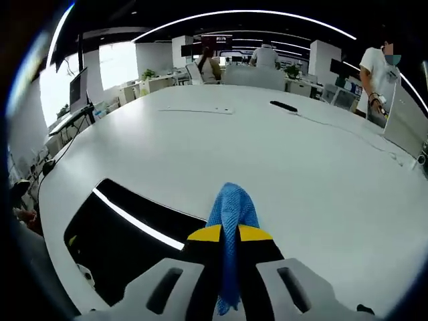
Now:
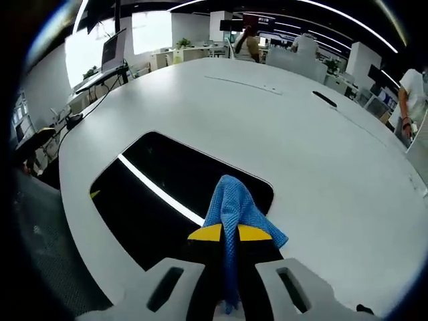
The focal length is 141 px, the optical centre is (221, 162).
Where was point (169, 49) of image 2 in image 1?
[135, 81]
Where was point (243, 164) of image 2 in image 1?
[186, 202]
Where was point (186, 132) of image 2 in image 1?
[135, 175]
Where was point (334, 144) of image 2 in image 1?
[295, 153]
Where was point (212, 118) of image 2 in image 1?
[161, 155]
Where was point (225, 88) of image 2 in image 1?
[178, 119]
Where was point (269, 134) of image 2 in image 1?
[216, 161]
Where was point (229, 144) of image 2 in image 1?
[173, 182]
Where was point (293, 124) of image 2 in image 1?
[246, 143]
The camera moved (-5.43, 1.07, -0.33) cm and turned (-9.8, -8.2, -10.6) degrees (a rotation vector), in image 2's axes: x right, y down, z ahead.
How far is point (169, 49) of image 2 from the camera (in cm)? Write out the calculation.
In image 1: (135, 81)
Lens distortion: too large to triangulate
Depth by eye ≈ 332.8 cm
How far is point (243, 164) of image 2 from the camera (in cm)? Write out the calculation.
In image 1: (186, 202)
Lens distortion: small
Without the rotation = (186, 202) rotated by (9.8, 8.2, 10.6) degrees = (203, 171)
Disparity in x = 203 - 243 = -40 px
Pixels from centre = 203 - 221 = -18 px
Depth = (focal length * move right - pixels from centre * move ahead) / disparity = (141 * (-5.43) - (-18) * (-0.33)) / (-40) = (-765.63 - 5.94) / (-40) = -771.57 / (-40) = 19.3 cm
